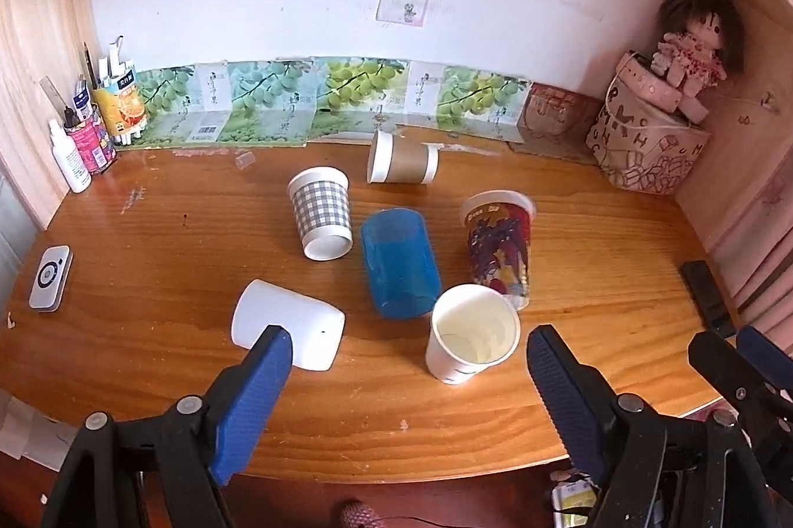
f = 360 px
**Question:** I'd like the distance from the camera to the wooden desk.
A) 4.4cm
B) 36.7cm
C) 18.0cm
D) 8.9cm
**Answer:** B)

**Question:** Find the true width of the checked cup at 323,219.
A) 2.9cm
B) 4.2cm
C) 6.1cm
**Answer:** C)

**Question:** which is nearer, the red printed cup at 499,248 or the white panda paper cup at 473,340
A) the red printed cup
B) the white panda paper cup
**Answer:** B)

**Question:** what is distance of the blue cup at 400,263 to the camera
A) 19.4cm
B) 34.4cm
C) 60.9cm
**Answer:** B)

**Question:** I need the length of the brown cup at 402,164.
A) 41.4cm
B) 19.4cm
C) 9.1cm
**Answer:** C)

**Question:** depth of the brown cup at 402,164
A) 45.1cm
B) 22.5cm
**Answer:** A)

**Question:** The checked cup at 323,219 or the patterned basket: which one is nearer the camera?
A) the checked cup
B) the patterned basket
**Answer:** A)

